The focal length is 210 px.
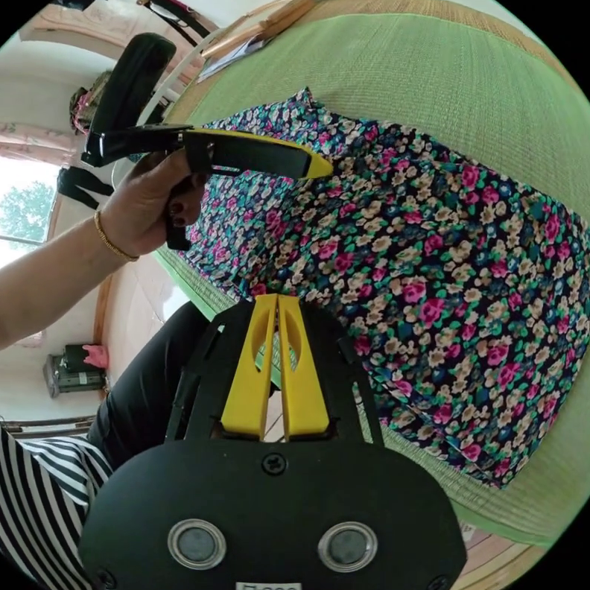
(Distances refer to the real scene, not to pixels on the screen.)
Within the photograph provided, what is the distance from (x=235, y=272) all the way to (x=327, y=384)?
0.664 ft

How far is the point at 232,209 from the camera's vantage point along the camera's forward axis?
0.869ft

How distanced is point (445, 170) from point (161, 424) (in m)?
0.429

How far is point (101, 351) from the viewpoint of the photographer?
2198mm

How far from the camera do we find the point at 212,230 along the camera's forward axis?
0.283m

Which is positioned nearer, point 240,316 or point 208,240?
point 240,316

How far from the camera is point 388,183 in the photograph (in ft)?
0.539

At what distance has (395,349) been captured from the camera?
14.1cm

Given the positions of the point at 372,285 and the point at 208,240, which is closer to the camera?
the point at 372,285

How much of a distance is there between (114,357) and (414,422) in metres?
3.209

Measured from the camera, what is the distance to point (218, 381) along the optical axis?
0.068m

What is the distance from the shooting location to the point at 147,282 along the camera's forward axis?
158.2 cm

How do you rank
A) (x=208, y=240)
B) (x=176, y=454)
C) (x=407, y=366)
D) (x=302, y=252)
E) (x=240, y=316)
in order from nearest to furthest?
(x=176, y=454)
(x=240, y=316)
(x=407, y=366)
(x=302, y=252)
(x=208, y=240)

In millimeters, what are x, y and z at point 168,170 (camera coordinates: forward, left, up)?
(112, 83, 85)

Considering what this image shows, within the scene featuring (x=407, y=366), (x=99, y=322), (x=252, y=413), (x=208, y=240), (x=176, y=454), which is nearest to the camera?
(x=176, y=454)

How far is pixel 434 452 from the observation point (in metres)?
0.118

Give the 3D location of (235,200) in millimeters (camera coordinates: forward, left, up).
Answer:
(267, 80, 131)

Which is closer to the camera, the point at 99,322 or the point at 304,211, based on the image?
the point at 304,211

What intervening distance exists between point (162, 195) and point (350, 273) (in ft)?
0.516

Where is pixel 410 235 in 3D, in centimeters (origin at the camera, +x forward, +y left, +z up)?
(15.0, -9.0, 4.7)

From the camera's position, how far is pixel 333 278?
176mm

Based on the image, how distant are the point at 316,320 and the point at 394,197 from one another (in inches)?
5.31

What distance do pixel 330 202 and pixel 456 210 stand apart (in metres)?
0.112
